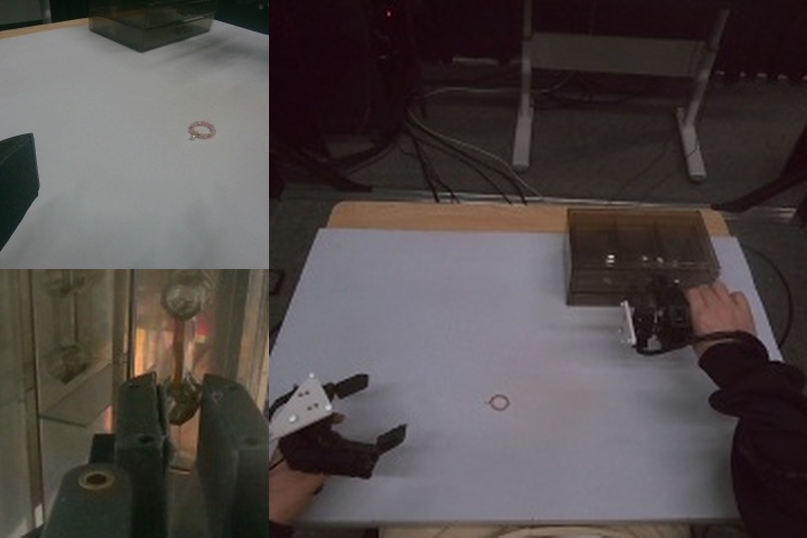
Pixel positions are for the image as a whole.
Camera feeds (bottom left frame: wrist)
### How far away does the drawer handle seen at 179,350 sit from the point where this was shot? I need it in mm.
104 mm

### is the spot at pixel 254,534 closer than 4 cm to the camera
no

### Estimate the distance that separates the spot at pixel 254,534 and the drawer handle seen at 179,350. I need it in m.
0.045 m

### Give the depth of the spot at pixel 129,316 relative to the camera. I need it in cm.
10.8 cm

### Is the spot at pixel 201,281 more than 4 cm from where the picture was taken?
yes

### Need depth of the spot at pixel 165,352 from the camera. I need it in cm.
10.6 cm

